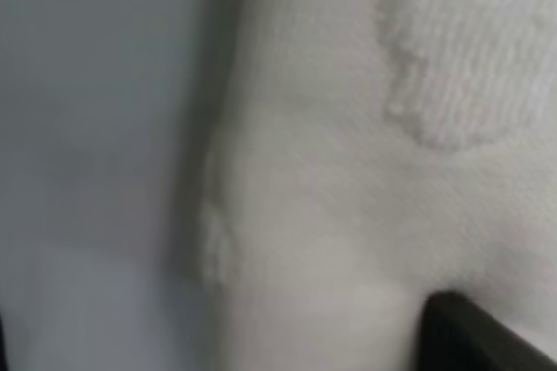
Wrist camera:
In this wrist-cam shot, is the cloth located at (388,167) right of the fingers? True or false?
True.
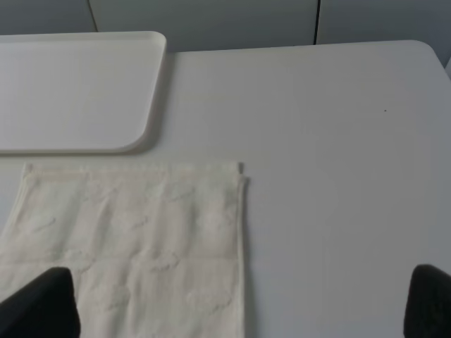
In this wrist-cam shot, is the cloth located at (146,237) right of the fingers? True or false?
False.
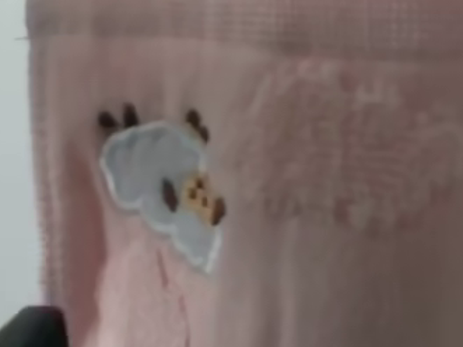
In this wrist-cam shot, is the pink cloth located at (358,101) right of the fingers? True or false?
True.
